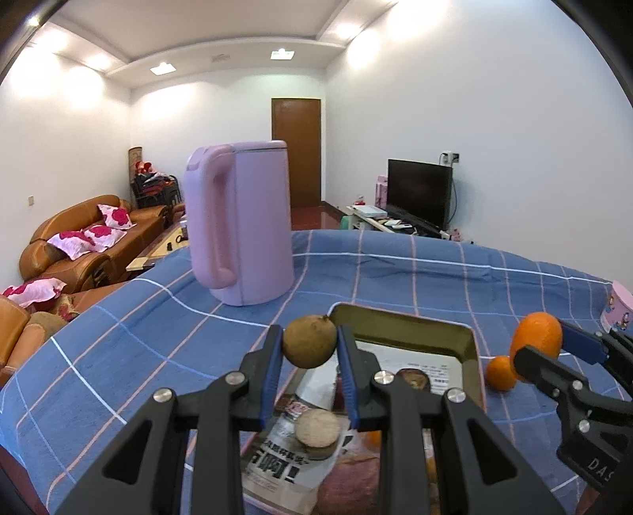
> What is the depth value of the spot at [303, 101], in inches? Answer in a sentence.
From the viewpoint of this photo, the spot at [303, 101] is 137.2 inches away.
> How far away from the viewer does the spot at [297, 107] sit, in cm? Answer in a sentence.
Seen from the camera, the spot at [297, 107] lies at a depth of 351.6 centimeters.
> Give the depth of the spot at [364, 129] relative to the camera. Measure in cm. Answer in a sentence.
The range from the camera to the spot at [364, 129] is 250.1 centimeters.
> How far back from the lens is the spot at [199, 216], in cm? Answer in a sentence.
In this image, the depth of the spot at [199, 216] is roughly 21.4 centimeters.
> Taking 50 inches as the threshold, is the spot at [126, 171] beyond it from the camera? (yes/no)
Yes.
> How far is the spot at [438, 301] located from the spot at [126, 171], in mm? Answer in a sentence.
Taking depth into account, the spot at [438, 301] and the spot at [126, 171] are 4569 millimeters apart.
